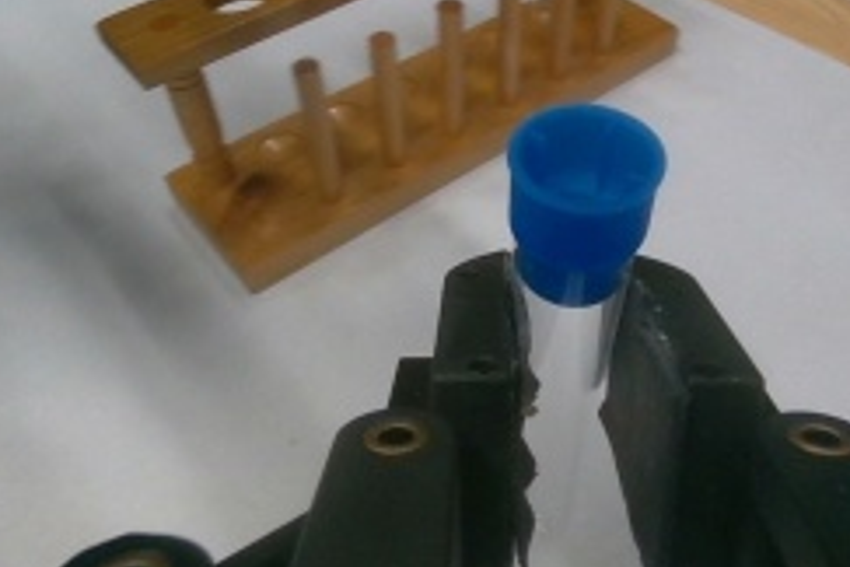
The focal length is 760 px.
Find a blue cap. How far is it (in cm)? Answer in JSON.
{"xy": [582, 201], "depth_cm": 6.5}
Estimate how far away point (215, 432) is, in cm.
24.7
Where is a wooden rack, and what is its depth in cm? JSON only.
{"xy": [393, 54], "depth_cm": 26.7}
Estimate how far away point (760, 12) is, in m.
0.45
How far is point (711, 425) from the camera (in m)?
0.07
